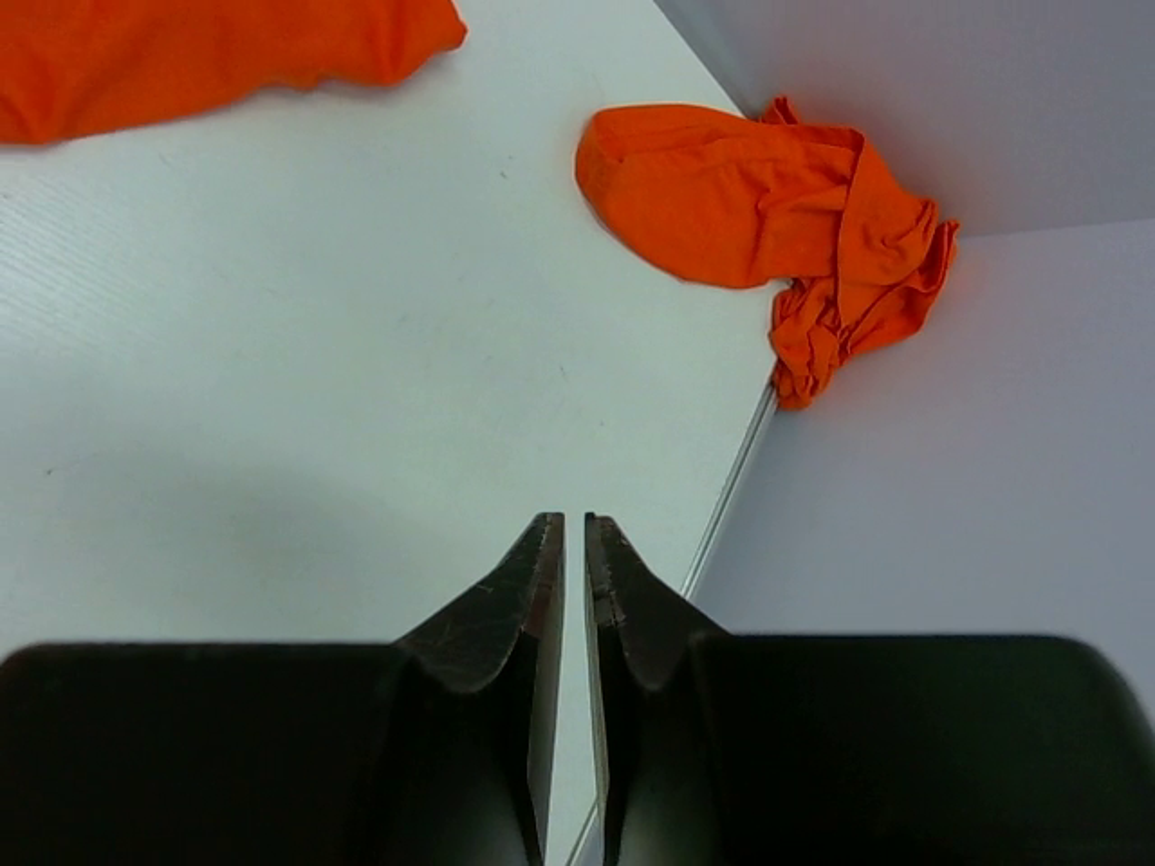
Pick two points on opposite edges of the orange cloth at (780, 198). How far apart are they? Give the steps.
Actual span ≈ 15.8 cm
Endpoints: (696, 281), (849, 131)
Span in pixels = √((849 − 696)² + (281 − 131)²) = 214 px
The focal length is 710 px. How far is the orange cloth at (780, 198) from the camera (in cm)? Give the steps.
Depth = focal length × actual span ÷ span in pixels = 710 × 15.8 ÷ 214 = 52.4 cm
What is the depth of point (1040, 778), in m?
0.029
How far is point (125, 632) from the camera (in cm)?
31.6
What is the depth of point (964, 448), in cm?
50.1
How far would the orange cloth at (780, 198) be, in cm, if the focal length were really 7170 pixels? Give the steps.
Depth = focal length × actual span ÷ span in pixels = 7170 × 15.8 ÷ 214 = 529.4 cm
